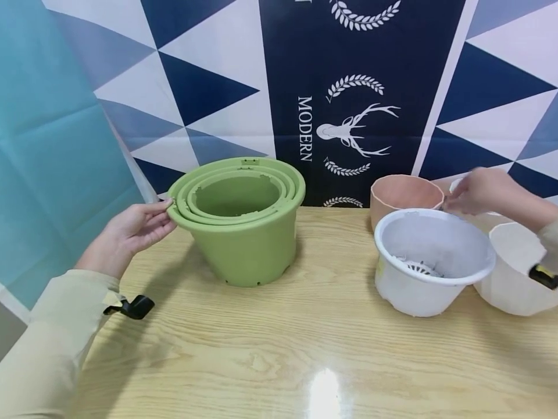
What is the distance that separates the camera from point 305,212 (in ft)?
2.338

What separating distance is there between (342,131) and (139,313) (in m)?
0.485

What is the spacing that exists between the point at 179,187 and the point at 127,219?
121 millimetres

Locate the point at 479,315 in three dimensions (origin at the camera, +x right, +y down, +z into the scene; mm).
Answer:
(333, 194, 437)

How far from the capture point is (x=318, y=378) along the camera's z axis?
38.6 centimetres

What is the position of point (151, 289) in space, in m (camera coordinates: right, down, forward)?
(-0.246, 0.171, 0.550)

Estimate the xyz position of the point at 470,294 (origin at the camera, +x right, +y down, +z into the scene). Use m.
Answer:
(0.338, 0.165, 0.467)

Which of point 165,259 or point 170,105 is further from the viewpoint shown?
point 165,259

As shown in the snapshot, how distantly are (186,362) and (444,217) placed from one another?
1.600ft

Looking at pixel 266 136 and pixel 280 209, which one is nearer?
pixel 280 209

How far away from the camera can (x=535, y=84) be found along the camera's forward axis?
43.1 cm

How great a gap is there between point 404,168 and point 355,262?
0.822ft

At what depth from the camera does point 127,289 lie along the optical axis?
55.4 centimetres

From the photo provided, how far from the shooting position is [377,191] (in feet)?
2.022

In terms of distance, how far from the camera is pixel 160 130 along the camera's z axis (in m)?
0.614

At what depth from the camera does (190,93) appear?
0.542 metres

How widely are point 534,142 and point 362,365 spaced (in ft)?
1.736

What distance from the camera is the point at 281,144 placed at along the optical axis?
23.51 inches

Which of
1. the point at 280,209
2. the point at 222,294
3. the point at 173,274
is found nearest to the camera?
the point at 280,209

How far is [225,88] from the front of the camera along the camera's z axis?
52.5 centimetres

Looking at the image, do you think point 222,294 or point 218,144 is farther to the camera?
point 218,144

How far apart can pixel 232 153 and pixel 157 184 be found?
0.983 ft

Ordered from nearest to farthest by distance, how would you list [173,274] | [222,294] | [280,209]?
1. [280,209]
2. [222,294]
3. [173,274]
